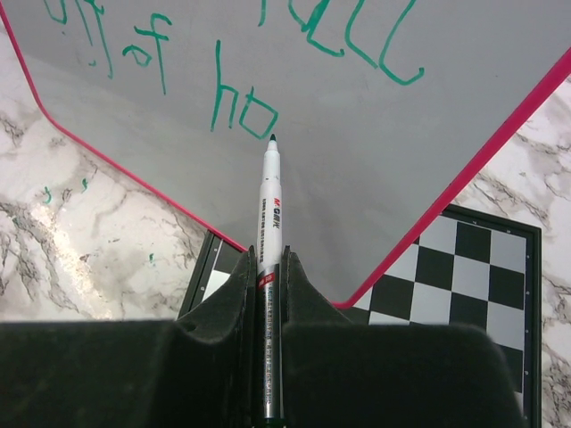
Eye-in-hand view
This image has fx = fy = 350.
how far away is the spot at 545,256 from the camera in this shot
Round it.
Answer:
Around 36 cm
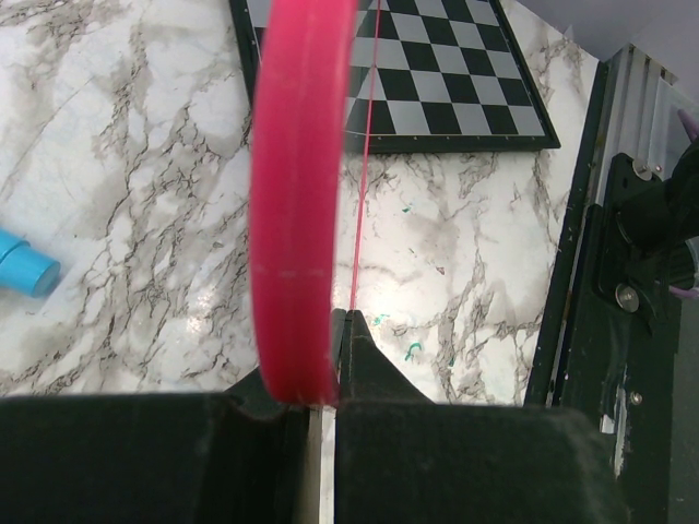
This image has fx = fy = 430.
how far away is the spot at 191,18 from the camera in this shot
Round it.
Answer:
Around 36 cm
